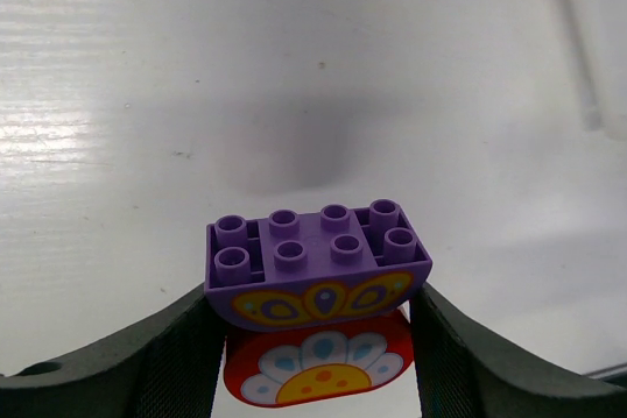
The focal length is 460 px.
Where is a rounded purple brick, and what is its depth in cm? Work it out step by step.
Pixel: (231, 261)
Edge pixels: (232, 247), (232, 284)
Size in pixels = 284 − 247 = 37 px
Actual size ≈ 1.0 cm
Distance from the camera = focal length × actual size ÷ size in pixels = 460 × 1.0 ÷ 37 = 12.4 cm
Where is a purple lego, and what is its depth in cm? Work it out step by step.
Pixel: (286, 270)
Edge pixels: (205, 278), (427, 253)
Size in pixels = √((427 − 205)² + (278 − 253)²) = 223 px
Actual size ≈ 6.1 cm
Distance from the camera = focal length × actual size ÷ size in pixels = 460 × 6.1 ÷ 223 = 12.6 cm
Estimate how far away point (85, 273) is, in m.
0.225
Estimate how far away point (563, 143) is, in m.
0.284
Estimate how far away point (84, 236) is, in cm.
21.6
